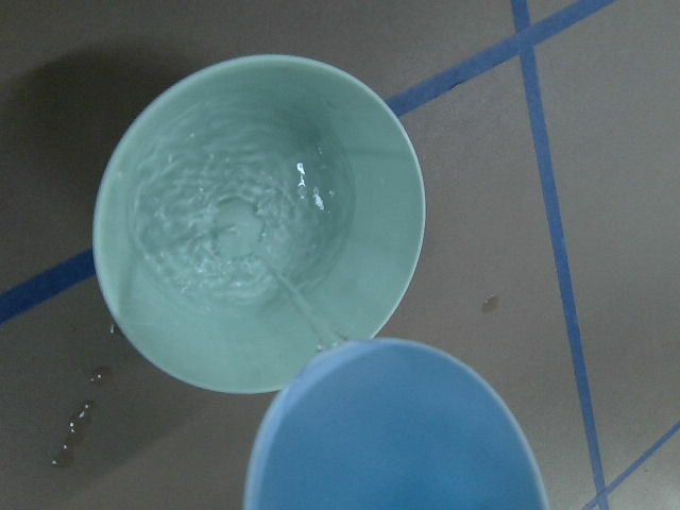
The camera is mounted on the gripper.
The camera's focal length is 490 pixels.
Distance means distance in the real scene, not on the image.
| the point at (x=17, y=111) / the point at (x=378, y=345) distance | 14.5 cm |
| the point at (x=17, y=111) depth | 16.5 cm |
| 3D distance between the point at (x=657, y=452) and the point at (x=107, y=34) | 52.3 cm |
